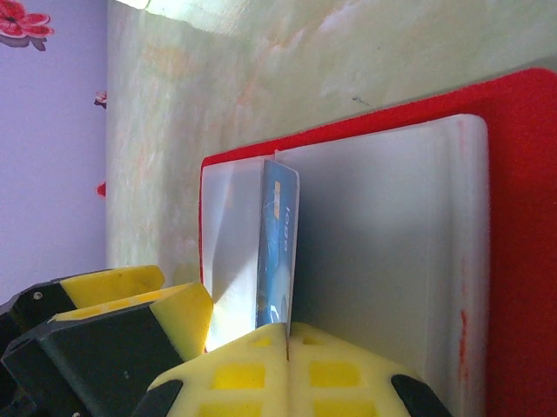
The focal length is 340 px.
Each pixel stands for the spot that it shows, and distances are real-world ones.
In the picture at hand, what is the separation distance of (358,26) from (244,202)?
0.252ft

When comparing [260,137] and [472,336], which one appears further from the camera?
[260,137]

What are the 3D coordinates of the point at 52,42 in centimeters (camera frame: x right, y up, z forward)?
(-41.5, 30.4, 61.0)

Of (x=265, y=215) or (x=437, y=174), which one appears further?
(x=265, y=215)

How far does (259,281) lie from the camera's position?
0.13 meters

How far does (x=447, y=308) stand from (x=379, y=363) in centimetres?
1.9

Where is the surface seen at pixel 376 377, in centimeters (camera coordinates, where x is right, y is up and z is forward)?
(1.8, -3.2, 6.4)

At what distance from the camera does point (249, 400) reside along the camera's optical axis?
0.06 metres

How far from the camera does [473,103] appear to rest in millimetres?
69

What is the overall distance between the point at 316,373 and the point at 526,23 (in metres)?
0.08

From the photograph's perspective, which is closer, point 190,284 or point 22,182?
point 190,284

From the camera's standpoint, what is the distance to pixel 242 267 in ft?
0.47

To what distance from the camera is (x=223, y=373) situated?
7.1 centimetres

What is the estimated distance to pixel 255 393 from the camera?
0.06m

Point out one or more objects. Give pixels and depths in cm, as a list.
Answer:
- red holder (513, 218): 6.3 cm
- blue card (278, 252): 10.6 cm

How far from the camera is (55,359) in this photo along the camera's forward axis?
0.11 m

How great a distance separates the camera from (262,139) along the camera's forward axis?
0.470ft

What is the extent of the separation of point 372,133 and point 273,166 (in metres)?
0.04
